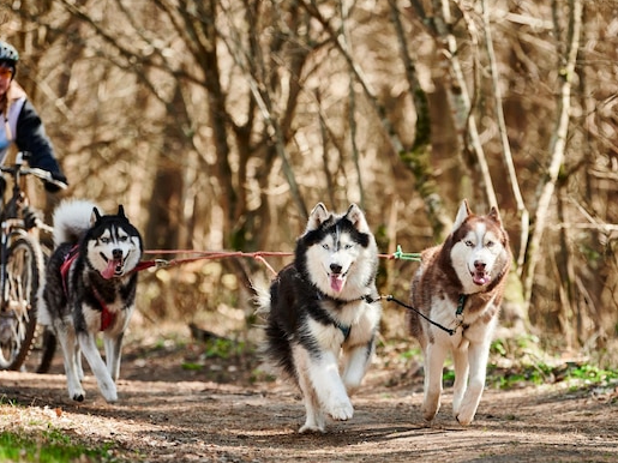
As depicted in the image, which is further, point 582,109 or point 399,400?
point 582,109

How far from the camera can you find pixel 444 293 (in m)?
12.4

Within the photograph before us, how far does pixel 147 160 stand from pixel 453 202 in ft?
24.7

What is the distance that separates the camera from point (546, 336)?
19962mm

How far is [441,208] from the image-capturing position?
2026 centimetres

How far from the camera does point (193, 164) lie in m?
34.5

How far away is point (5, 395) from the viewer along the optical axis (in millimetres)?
13745

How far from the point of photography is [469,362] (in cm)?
1233

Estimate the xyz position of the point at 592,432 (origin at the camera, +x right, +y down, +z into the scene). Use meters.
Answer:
(1.74, 1.24, 12.32)

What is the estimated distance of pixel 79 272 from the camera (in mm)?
13985

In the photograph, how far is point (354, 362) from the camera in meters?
12.0

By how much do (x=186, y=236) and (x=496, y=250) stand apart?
28756mm

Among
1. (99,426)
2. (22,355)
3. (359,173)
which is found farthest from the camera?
(359,173)

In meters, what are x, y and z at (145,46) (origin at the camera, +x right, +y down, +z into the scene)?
(-2.50, -2.84, 30.67)

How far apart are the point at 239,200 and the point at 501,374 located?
9971 mm

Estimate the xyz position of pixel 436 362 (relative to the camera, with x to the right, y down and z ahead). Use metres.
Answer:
(0.78, 0.81, 12.34)

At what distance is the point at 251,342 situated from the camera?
23.8m

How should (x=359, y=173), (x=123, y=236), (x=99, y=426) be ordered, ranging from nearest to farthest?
1. (x=99, y=426)
2. (x=123, y=236)
3. (x=359, y=173)

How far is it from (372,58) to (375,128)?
1396mm

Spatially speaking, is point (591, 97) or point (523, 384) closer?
point (523, 384)

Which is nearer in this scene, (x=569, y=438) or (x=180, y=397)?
(x=569, y=438)

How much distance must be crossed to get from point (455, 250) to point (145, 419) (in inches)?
96.7

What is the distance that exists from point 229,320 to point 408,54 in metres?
11.7
